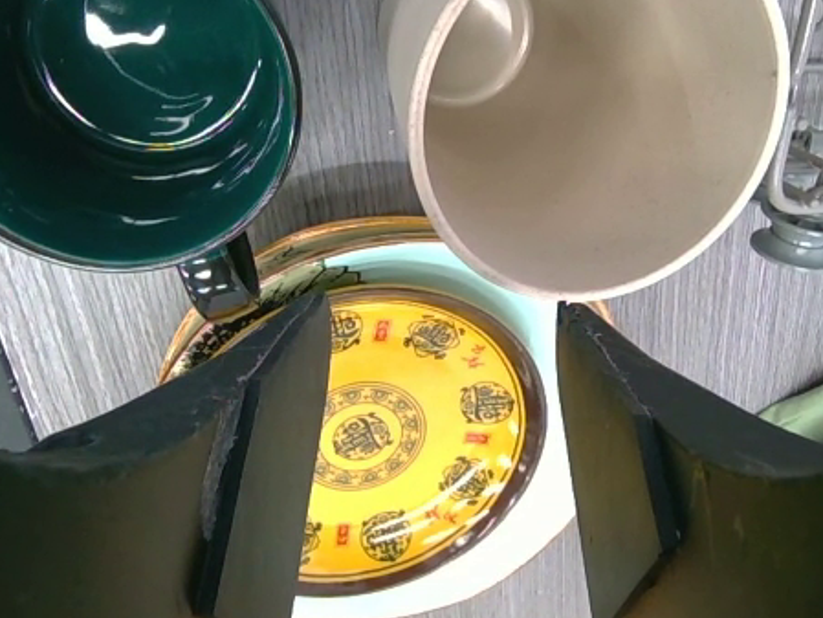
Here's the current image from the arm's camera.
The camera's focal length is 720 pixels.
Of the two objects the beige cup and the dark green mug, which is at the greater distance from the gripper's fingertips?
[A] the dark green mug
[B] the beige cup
[A]
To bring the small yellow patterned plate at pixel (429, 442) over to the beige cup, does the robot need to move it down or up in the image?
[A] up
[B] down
[A]
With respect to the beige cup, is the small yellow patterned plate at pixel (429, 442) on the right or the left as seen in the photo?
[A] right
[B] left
[B]
